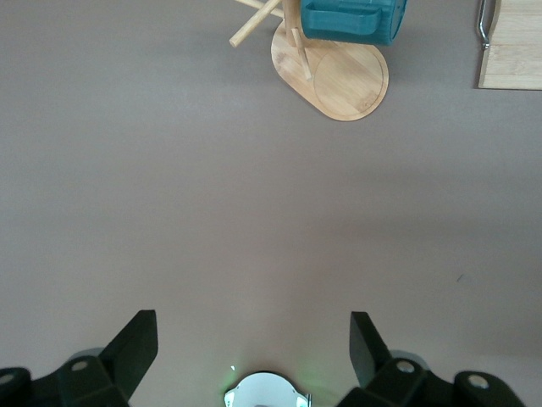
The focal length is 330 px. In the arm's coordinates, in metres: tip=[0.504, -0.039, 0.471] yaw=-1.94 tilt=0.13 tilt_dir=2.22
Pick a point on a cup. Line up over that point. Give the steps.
Cup: at (351, 21)
Going straight down, the gripper lands at: (285, 189)
Offset right in the picture ≈ 0.076 m
Offset up in the picture ≈ 0.206 m
Picture right, in the arm's axes = (cos(yaw), sin(yaw)) = (cos(-1.94), sin(-1.94)) = (-0.361, -0.933)
Picture up, in the arm's axes = (-sin(yaw), cos(yaw)) = (0.933, -0.361)
Move = offset right × picture right + offset up × picture up = 0.076 × (-0.361, -0.933) + 0.206 × (0.933, -0.361) = (0.165, -0.145) m
Target = tip + move = (0.504, -0.039) + (0.165, -0.145) = (0.669, -0.184) m
Distance to move = √(0.165² + (-0.145)²) = 0.220 m
Lined up before moving (within 0.02 m)? 0.220 ≥ 0.02, so no
